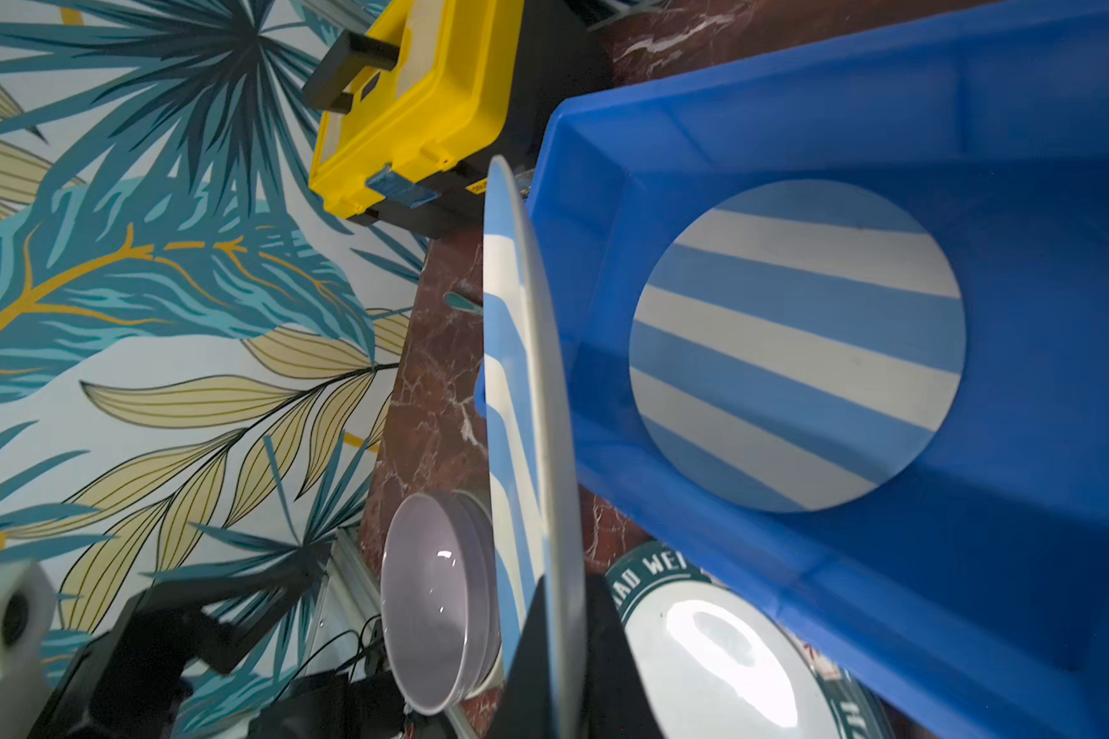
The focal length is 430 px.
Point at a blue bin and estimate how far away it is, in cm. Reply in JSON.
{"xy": [1028, 107], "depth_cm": 18.8}
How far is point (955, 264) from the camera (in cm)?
23.1
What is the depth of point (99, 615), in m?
0.549
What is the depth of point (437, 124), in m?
0.349
